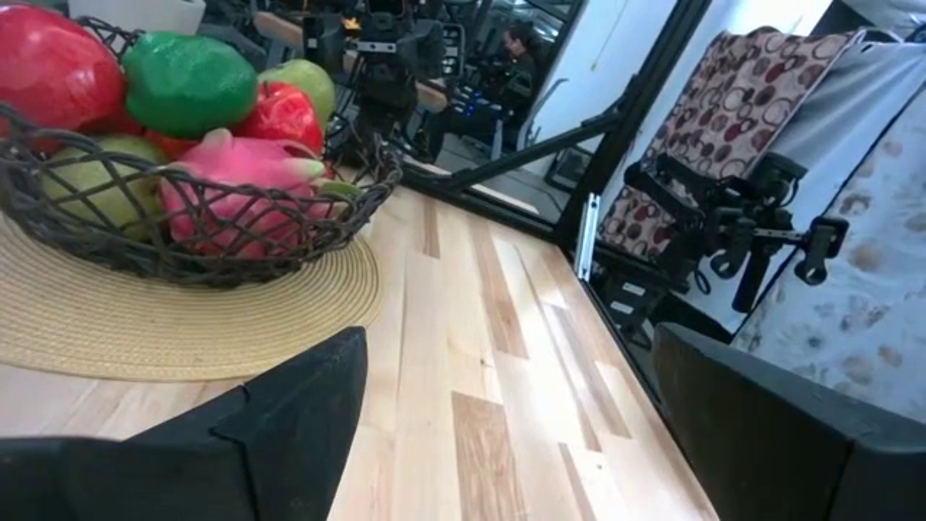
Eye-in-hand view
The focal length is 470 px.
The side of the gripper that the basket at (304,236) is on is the left.
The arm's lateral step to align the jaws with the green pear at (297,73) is 0.171 meters left.
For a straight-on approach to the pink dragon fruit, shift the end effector 0.158 meters left and 0.016 meters up.
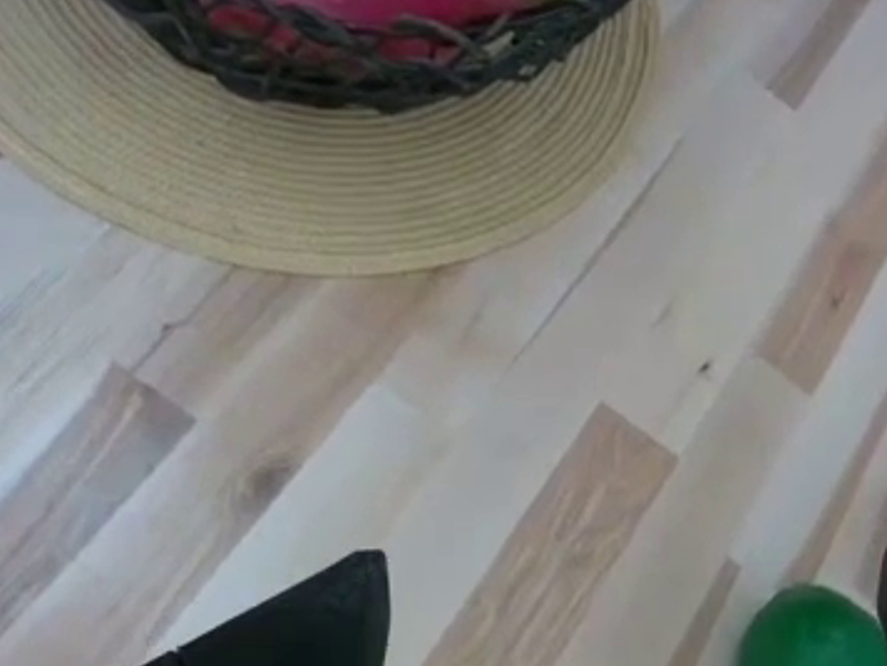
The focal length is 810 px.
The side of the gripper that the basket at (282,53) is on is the left.
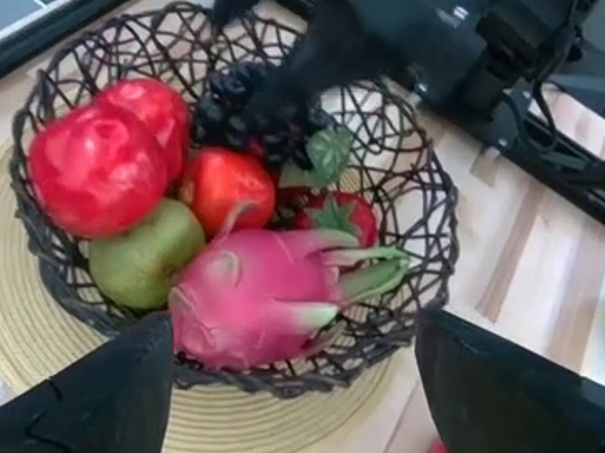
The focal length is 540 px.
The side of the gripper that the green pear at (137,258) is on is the left.
